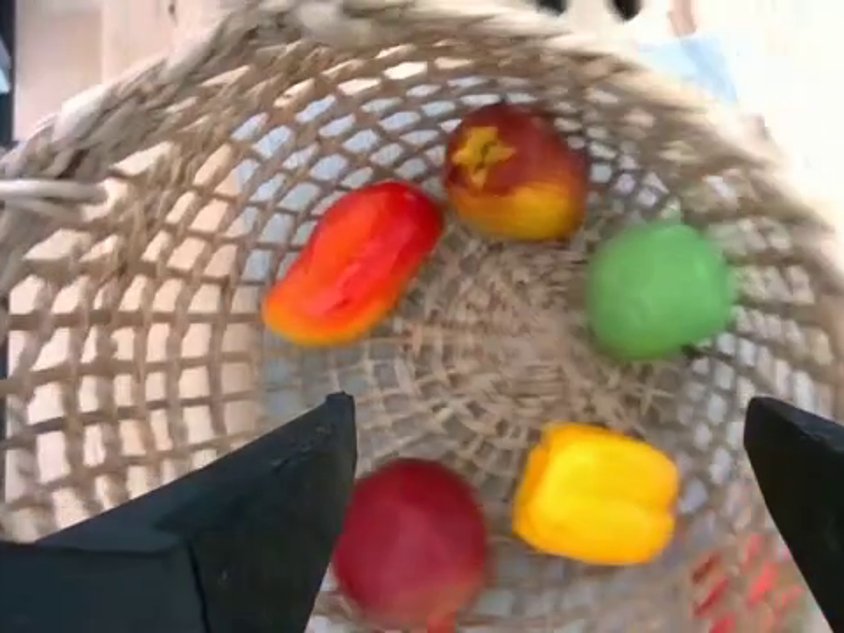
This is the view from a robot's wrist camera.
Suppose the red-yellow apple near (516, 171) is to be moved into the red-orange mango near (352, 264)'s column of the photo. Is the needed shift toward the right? no
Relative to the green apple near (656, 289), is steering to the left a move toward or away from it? away from
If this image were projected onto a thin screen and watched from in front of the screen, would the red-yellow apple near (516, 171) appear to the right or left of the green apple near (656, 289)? left
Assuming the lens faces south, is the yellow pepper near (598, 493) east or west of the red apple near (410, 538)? west
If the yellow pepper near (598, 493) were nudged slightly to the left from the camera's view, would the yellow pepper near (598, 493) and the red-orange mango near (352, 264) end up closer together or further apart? closer together
